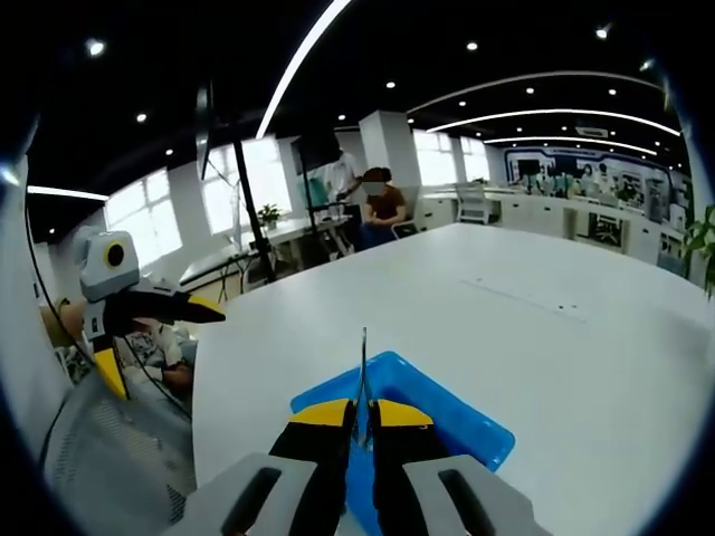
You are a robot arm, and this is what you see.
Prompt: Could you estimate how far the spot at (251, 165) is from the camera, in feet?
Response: 11.8 feet.

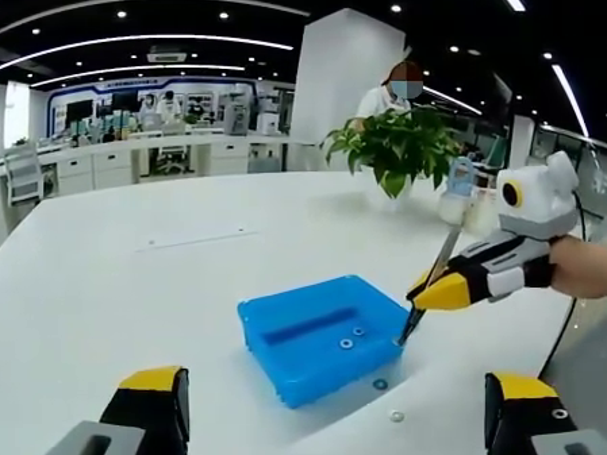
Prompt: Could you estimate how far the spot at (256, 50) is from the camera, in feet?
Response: 15.6 feet.

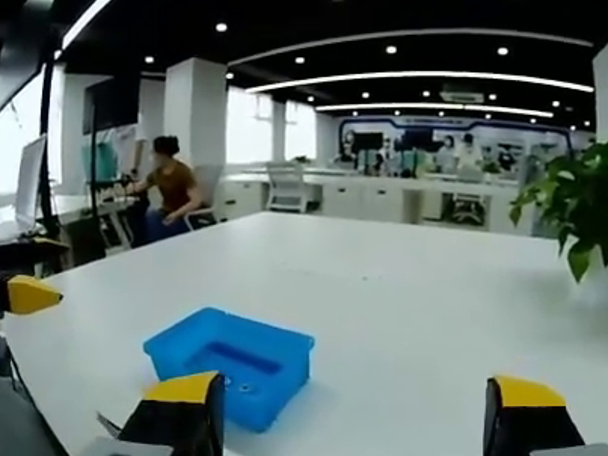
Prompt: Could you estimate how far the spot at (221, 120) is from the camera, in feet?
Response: 14.4 feet.

